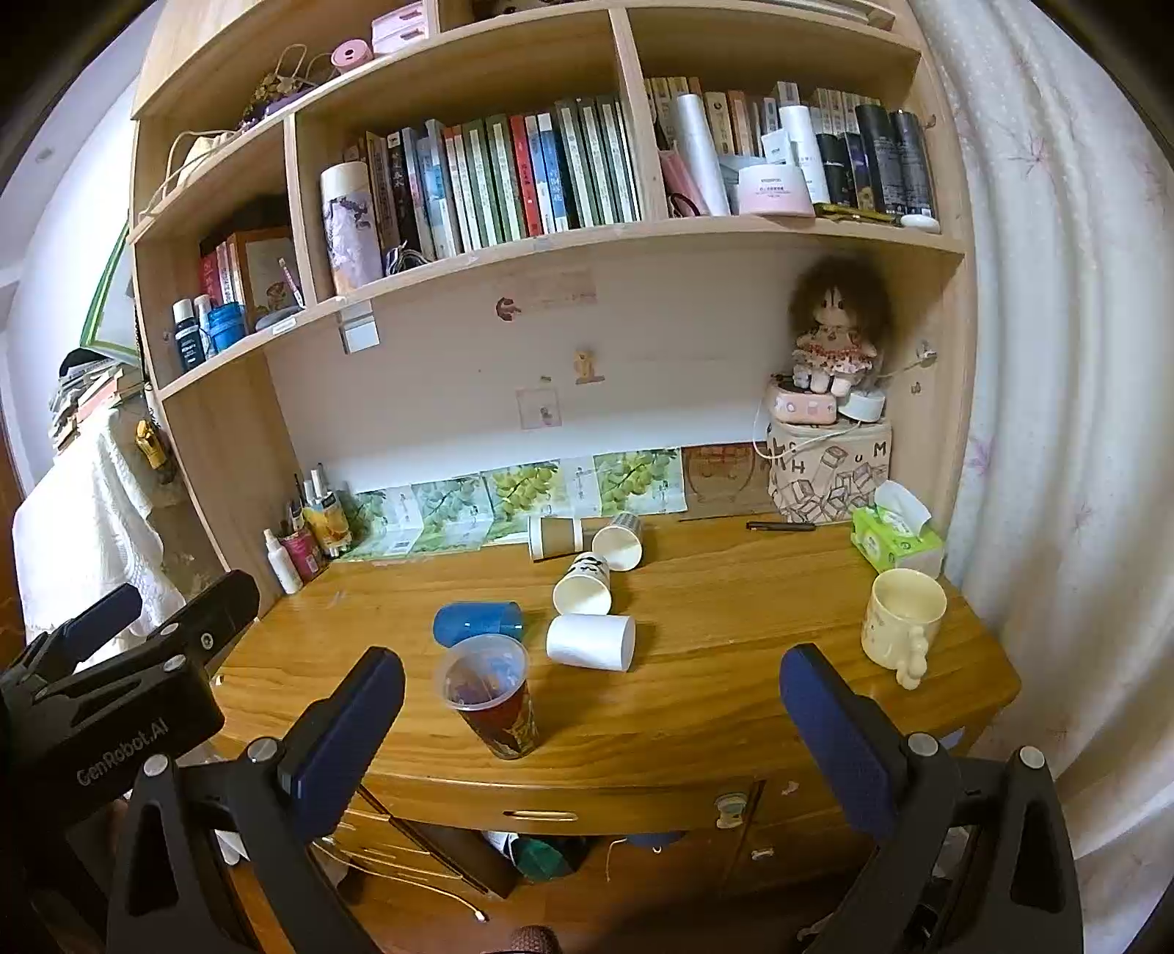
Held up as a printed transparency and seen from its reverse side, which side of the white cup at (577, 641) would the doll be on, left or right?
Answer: left
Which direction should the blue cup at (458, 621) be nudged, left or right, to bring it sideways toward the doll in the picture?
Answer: right
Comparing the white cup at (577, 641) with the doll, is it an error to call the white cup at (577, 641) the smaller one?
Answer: no
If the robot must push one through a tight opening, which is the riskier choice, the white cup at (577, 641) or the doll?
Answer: the doll
